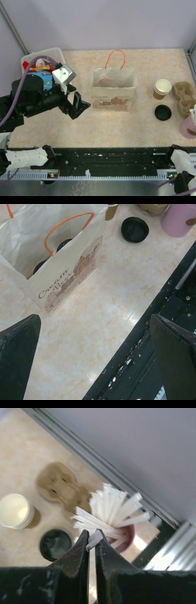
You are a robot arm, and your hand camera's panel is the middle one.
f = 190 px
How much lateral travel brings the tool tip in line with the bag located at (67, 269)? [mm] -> 56 mm left
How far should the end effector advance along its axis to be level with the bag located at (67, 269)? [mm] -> 212 mm
